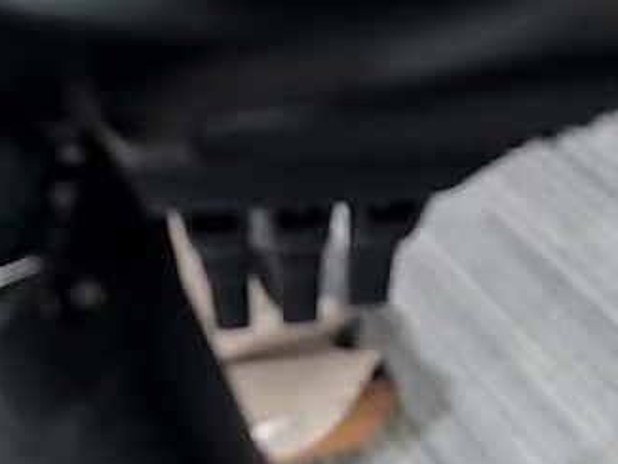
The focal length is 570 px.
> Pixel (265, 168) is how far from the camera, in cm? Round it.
7 cm
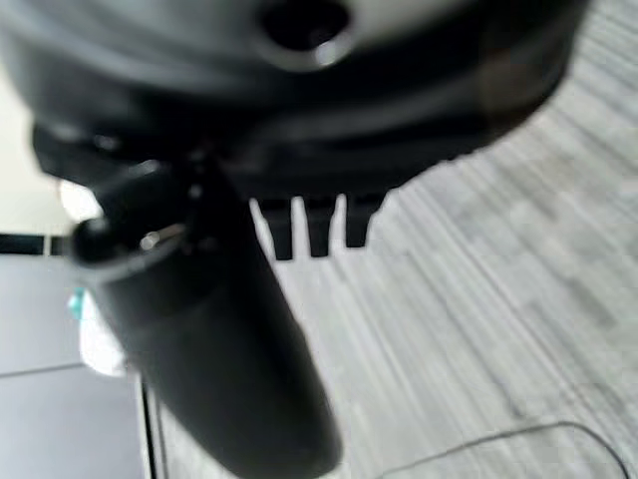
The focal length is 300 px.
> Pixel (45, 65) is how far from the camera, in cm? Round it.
5 cm
